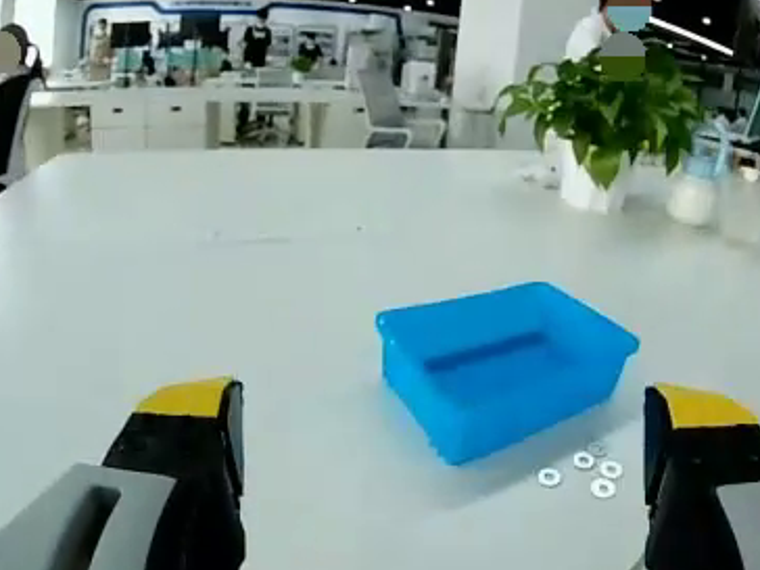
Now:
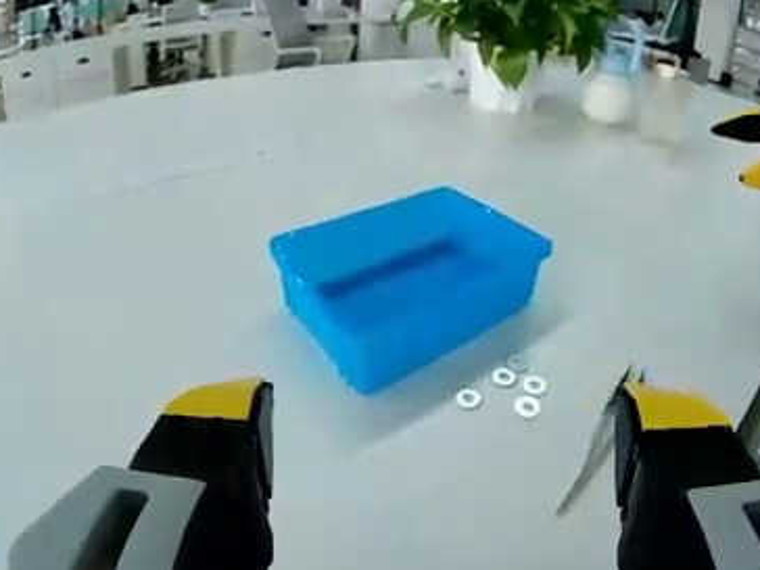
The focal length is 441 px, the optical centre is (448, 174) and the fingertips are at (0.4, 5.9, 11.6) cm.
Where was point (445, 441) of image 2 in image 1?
[526, 515]
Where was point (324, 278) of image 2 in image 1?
[426, 356]
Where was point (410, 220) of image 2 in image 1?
[507, 309]
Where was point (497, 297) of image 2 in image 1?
[583, 387]
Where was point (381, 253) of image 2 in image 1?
[479, 337]
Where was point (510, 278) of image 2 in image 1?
[596, 370]
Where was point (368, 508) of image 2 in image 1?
[446, 567]
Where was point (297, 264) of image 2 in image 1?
[402, 339]
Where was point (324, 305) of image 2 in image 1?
[424, 380]
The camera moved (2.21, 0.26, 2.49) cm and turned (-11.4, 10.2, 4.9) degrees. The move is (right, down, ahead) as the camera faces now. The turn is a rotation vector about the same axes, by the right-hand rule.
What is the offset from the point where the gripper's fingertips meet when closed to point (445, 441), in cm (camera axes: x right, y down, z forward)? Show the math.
Match in image 1: (526, 515)
Lens distortion: too large to triangulate
Estimated depth ≈ 21.1 cm
Right of the camera ≈ -0.1 cm
Down from the camera ≈ 14.7 cm
Offset = (right, down, depth) − fingertips = (-0.1, 14.7, 21.1) − (0.4, 5.9, 11.6) = (-0.5, 8.8, 9.5) cm
Is that point where the fingertips would close? no
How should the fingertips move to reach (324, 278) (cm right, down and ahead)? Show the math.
Match in image 1: (426, 356)
Lens distortion: too large to triangulate
Estimated depth ≈ 32.0 cm
Right of the camera ≈ -9.4 cm
Down from the camera ≈ 7.9 cm
Offset = (right, down, depth) − fingertips = (-9.4, 7.9, 32.0) − (0.4, 5.9, 11.6) = (-9.8, 2.0, 20.4) cm
Is that point where the fingertips would close? no
